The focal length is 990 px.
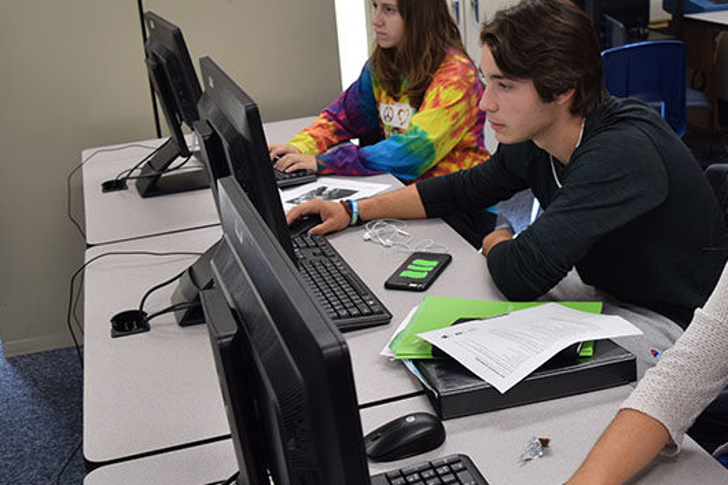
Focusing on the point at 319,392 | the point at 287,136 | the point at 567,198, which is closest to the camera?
the point at 319,392

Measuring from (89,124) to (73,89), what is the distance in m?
0.13

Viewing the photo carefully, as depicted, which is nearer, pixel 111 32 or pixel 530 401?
pixel 530 401

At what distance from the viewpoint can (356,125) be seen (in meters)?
3.03

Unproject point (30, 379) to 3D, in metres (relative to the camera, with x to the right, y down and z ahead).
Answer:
(-1.09, 0.45, 3.35)

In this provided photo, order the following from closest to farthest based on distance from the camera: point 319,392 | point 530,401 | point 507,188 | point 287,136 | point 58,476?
point 319,392 < point 530,401 < point 507,188 < point 58,476 < point 287,136

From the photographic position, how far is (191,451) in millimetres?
1425

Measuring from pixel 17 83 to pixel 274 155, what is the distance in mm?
1072

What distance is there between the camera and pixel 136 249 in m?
2.32

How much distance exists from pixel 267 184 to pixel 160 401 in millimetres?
405

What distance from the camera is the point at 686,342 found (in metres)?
1.32

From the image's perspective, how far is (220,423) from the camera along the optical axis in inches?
58.7

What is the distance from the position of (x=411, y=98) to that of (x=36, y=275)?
1.55m

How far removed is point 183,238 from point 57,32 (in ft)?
4.20

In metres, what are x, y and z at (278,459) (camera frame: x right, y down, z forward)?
(-0.08, 0.20, 0.93)

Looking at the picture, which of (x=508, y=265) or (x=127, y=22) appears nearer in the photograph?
(x=508, y=265)

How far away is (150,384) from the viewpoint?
1.64 m

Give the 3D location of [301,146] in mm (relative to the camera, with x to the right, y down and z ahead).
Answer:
(-186, -288, 2970)

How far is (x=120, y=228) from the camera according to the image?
97.9 inches

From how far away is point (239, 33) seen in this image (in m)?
3.42

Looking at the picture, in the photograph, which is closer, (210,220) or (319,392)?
(319,392)

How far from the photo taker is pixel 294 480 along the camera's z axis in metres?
0.86

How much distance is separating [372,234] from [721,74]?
376 centimetres
